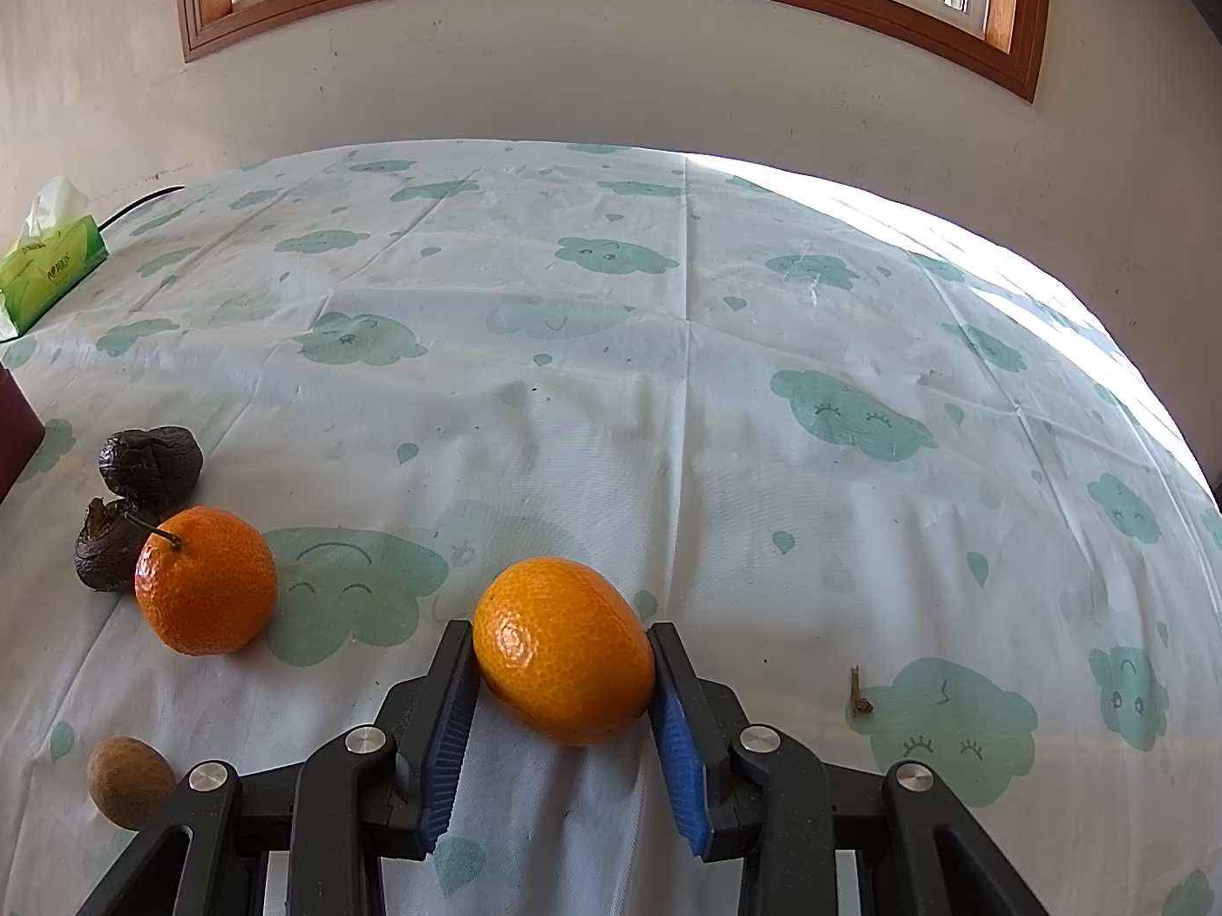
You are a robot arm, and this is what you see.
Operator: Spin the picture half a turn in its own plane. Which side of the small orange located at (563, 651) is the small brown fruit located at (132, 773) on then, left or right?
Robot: Right.
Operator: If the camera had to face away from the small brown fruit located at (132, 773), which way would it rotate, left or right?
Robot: Right.
